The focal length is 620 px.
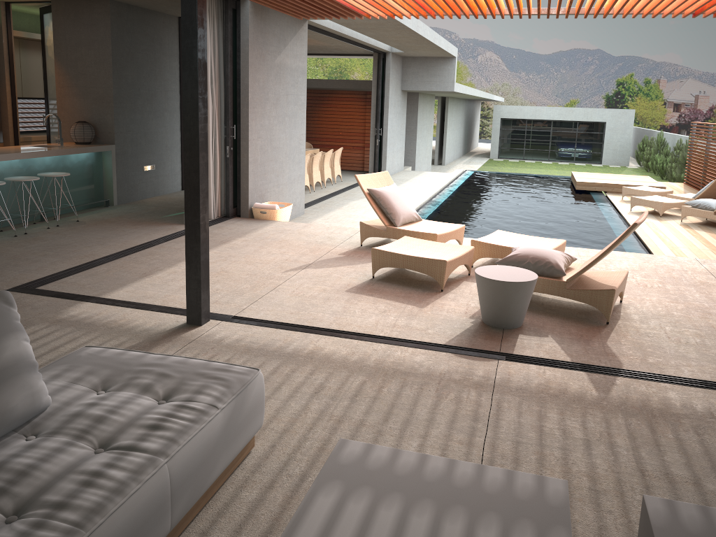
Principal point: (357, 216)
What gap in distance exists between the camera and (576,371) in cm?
390

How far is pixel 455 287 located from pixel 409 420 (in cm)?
260

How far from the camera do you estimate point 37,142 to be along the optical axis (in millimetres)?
10317

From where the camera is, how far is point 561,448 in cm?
300

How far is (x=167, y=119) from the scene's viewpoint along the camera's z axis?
10.3 meters

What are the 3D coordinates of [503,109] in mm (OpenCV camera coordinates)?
(7529, -5537, 31910)

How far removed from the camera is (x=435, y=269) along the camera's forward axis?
5542 millimetres

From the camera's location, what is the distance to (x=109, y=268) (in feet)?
19.4

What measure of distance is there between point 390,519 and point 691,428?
201 centimetres

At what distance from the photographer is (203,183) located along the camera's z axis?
14.2 feet

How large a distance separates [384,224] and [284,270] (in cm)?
143

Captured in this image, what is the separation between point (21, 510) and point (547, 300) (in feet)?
14.6

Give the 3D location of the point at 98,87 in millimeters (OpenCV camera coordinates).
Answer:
(-3781, -1891, 9019)

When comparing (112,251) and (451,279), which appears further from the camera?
(112,251)

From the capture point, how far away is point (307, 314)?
15.9ft

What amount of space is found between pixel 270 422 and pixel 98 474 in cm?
124

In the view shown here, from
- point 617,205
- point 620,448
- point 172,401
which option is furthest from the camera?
point 617,205

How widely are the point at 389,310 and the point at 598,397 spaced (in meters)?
1.85

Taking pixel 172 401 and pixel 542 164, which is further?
pixel 542 164

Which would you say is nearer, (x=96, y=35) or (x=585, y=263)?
(x=585, y=263)

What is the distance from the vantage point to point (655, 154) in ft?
85.5

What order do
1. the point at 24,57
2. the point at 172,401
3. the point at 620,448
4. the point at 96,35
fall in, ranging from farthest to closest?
the point at 24,57 → the point at 96,35 → the point at 620,448 → the point at 172,401

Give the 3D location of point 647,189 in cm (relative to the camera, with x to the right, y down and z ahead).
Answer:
(647, -61, 1380)
